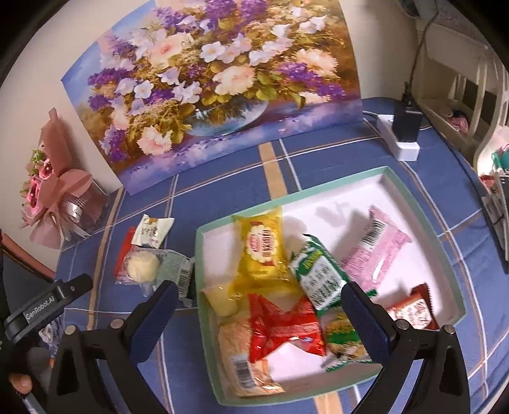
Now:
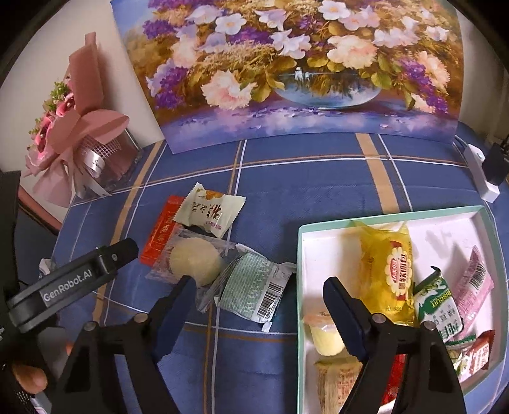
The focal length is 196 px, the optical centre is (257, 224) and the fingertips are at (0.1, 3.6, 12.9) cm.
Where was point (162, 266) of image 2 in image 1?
[125, 275]
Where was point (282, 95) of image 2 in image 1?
[192, 134]
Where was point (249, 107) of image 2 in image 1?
[172, 149]
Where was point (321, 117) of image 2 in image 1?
[226, 141]
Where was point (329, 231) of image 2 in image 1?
[223, 228]
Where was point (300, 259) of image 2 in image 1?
[198, 250]
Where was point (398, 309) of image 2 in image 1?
[264, 272]
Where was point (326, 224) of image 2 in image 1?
[216, 222]
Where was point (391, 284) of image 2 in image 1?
[252, 254]
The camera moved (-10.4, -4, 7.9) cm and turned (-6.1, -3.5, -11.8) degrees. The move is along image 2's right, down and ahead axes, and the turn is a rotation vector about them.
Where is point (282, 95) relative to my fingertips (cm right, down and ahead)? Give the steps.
In image 1: (192, 134)
Lens distortion: too large to triangulate
Estimated depth ≈ 25.0 cm
Right of the camera ≈ 3.7 cm
Down from the camera ≈ -19.6 cm
From the fingertips = (right, down, depth) − fingertips = (3.7, -19.6, 25.0) − (0.1, 3.6, 12.9) = (3.6, -23.2, 12.1) cm
Between the fingers? no
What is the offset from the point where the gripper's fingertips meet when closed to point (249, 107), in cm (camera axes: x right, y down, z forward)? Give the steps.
In image 1: (172, 149)
Lens distortion: too large to triangulate
Estimated depth ≈ 27.2 cm
Right of the camera ≈ -1.4 cm
Down from the camera ≈ -18.6 cm
From the fingertips = (right, down, depth) − fingertips = (-1.4, -18.6, 27.2) − (0.1, 3.6, 12.9) = (-1.5, -22.2, 14.3) cm
Between the fingers? no
